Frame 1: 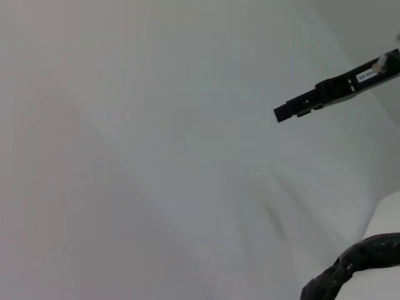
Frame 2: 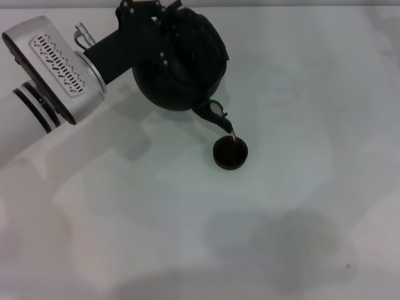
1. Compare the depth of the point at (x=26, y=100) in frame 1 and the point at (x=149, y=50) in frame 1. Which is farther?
The point at (x=149, y=50) in frame 1.
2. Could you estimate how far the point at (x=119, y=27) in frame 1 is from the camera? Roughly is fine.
About 18 inches.
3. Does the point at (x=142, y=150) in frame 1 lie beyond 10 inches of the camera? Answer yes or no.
Yes.
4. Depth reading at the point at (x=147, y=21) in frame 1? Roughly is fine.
About 20 inches.
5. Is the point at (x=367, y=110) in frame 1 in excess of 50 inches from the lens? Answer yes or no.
No.
